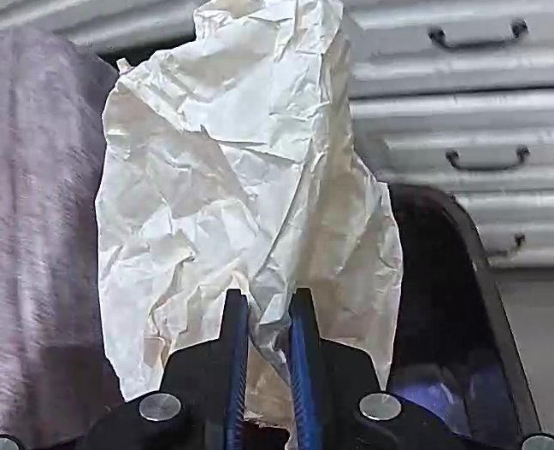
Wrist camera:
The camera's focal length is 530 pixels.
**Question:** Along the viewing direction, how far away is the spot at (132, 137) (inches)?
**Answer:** 6.0 in

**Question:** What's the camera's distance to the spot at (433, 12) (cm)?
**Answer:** 52.1 cm

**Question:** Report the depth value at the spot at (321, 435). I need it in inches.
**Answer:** 3.0 in

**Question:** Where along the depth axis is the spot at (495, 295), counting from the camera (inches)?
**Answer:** 12.2 in

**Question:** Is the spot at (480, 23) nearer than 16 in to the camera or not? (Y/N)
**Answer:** N

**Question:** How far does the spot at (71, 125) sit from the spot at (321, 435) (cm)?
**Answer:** 25.4 cm

